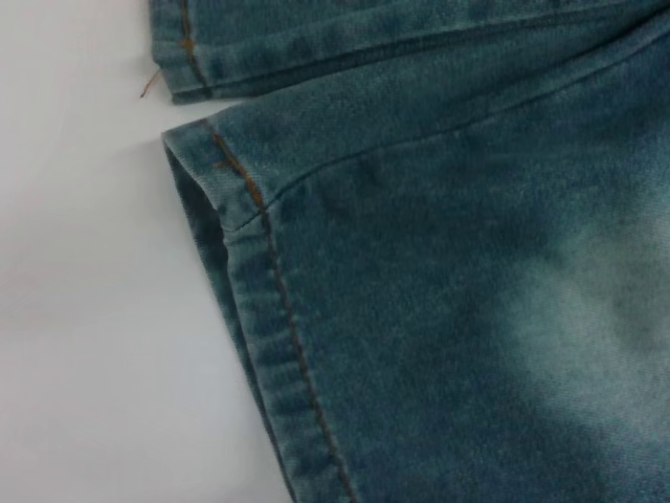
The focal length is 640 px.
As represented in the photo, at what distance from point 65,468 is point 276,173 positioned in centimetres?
13.0

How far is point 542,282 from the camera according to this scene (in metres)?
0.23

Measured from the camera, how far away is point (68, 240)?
244 millimetres

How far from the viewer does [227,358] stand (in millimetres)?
235

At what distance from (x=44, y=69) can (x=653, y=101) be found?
0.756ft

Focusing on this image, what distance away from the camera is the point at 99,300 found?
0.24 metres

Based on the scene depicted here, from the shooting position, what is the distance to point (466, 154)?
233 mm

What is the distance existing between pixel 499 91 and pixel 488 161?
25mm

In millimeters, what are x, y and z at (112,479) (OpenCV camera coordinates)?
(-77, 80, 229)

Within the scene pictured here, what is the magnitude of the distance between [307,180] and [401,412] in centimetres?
8.9

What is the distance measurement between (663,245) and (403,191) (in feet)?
0.30

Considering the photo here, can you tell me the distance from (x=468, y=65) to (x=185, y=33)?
4.29 inches

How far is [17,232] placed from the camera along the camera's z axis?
24.5 centimetres

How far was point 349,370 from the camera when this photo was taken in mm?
229

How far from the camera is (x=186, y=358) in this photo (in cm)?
23.5

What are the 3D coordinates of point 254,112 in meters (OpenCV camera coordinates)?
(-0.026, -0.050, 0.224)

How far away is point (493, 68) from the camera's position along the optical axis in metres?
0.23

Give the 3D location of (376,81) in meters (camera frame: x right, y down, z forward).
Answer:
(0.017, -0.061, 0.226)
